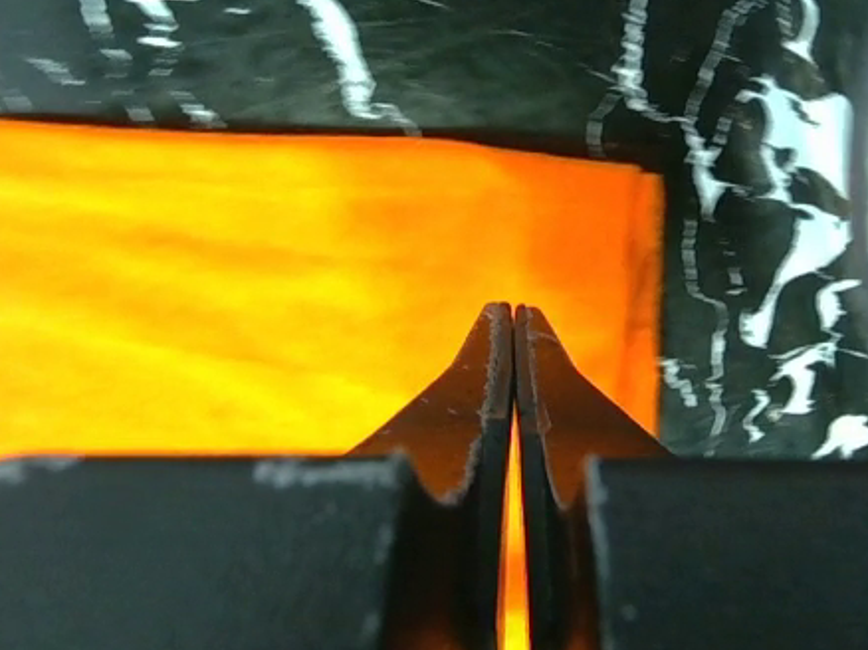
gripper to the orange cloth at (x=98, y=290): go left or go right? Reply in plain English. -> Left!
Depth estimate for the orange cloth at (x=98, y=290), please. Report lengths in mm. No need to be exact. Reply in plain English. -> Approximately 191 millimetres.
